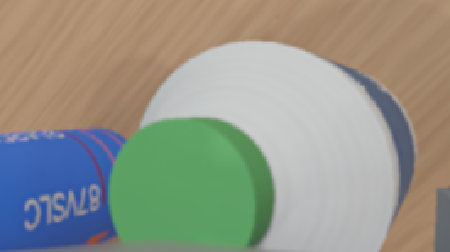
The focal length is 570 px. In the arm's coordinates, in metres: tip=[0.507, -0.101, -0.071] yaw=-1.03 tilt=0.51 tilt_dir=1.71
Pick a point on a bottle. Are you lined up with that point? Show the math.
Bottle: at (296, 141)
Where the gripper would land: (177, 230)
Offset right in the picture ≈ 0.022 m
Offset up in the picture ≈ 0.018 m
Picture right, in the arm's axes = (cos(yaw), sin(yaw)) = (cos(-1.03), sin(-1.03)) = (0.515, -0.857)
Picture up, in the arm's axes = (-sin(yaw), cos(yaw)) = (0.857, 0.515)
Move = offset right * picture right + offset up * picture up = 0.022 * (0.515, -0.857) + 0.018 * (0.857, 0.515) = (0.027, -0.010) m
Target = tip + move = (0.507, -0.101) + (0.027, -0.010) = (0.534, -0.111) m
Distance to move = sqrt(0.027^2 + (-0.010)^2) = 0.029 m
Lined up (within 0.02 m)? 0.029 >= 0.02, so no
